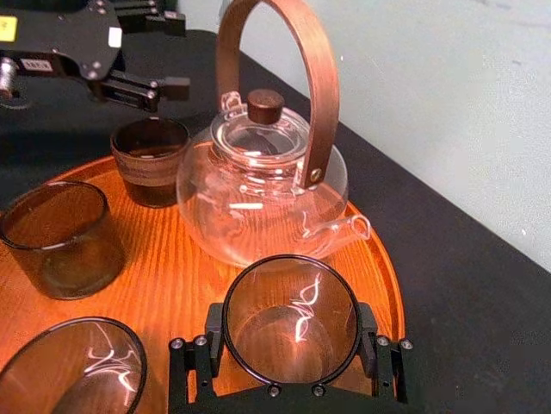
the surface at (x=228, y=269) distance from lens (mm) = 279
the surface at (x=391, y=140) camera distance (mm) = 419
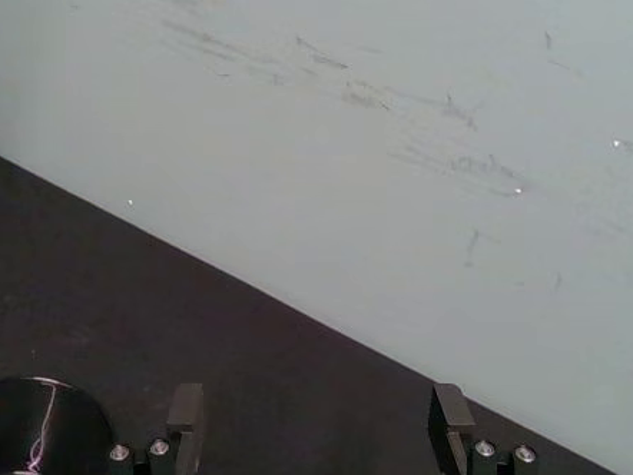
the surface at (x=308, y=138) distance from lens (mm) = 392
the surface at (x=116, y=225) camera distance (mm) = 448
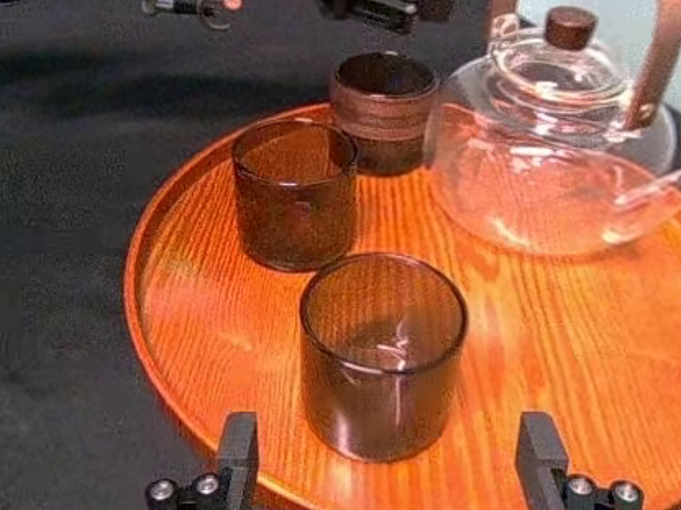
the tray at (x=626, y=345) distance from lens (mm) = 316
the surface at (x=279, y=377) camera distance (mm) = 299
